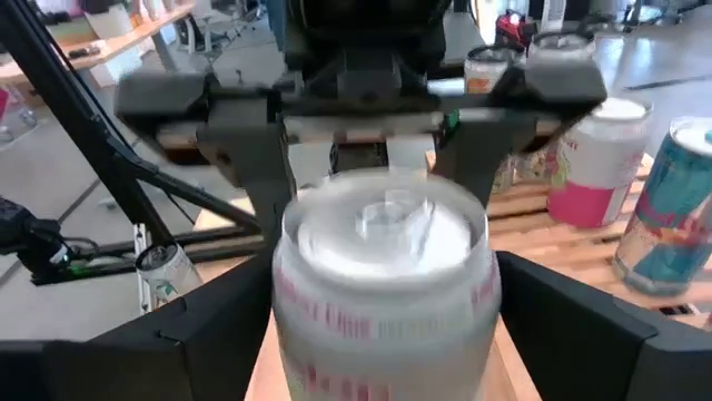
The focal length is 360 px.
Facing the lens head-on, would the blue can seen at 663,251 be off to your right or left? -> left
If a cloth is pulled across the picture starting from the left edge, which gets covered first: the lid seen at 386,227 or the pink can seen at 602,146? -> the lid
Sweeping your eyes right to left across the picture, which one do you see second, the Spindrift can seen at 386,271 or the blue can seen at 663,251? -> the Spindrift can
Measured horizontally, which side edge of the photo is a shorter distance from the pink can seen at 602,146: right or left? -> right
